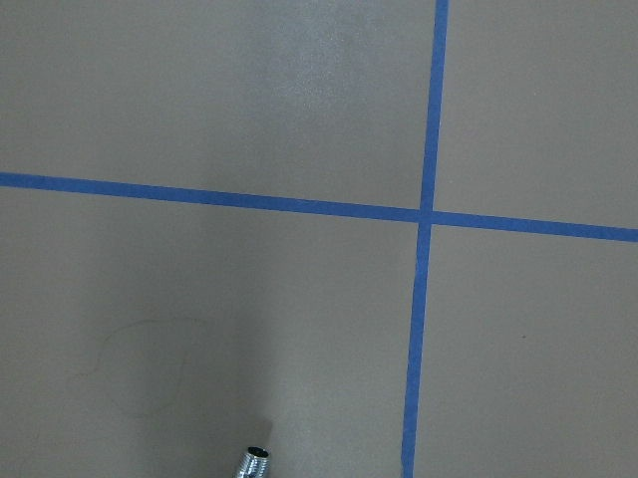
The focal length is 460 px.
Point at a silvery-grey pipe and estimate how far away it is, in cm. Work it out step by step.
Position in the image: (255, 460)
Edge pixels: (240, 462), (269, 462)
Size in the image = 269 - 240 = 29 px
Actual size ≈ 1.9 cm
Depth = focal length · actual size / size in the image = 460 · 1.9 / 29 = 30.1 cm
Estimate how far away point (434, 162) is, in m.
0.349
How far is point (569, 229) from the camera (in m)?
0.351
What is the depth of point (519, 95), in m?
0.354
